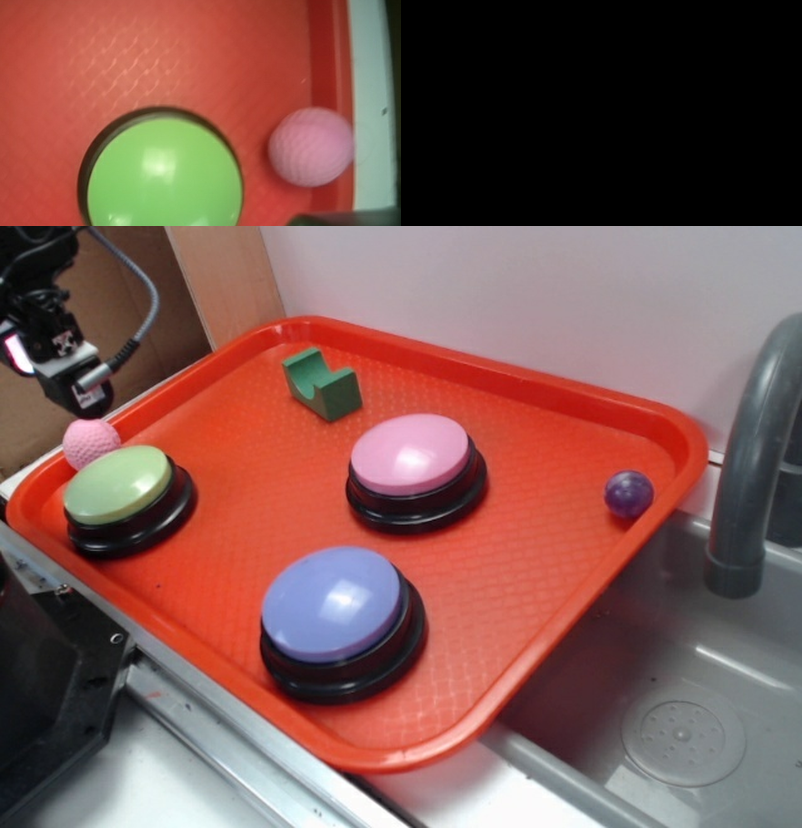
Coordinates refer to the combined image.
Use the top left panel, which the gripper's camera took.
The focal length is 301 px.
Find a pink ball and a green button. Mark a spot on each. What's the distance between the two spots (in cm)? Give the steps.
Pink ball: at (311, 146), depth ~ 14.3 cm
Green button: at (163, 191), depth ~ 13.6 cm
Gap across the image ~ 7.4 cm
Depth gap = 14.3 - 13.6 = 0.7 cm
Distance = sqrt(gap across the image**2 + depth gap**2) = sqrt(7.4**2 + 0.7**2) = 7.4 cm
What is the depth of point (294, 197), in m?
0.181
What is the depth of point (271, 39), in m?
0.182
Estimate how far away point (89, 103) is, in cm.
17.1
